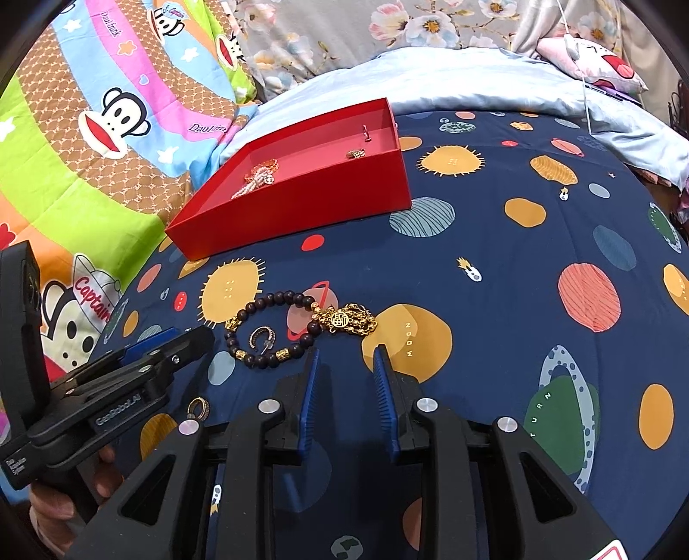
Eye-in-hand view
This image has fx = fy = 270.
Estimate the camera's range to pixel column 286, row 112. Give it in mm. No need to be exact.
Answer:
508 mm
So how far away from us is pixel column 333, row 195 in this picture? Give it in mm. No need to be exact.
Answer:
190 mm
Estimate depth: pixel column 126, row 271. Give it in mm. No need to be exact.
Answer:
313 mm
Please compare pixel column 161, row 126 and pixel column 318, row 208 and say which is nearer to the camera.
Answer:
Pixel column 318, row 208
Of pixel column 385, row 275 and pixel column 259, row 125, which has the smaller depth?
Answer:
Pixel column 385, row 275
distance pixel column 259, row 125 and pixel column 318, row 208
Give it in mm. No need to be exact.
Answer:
474 mm
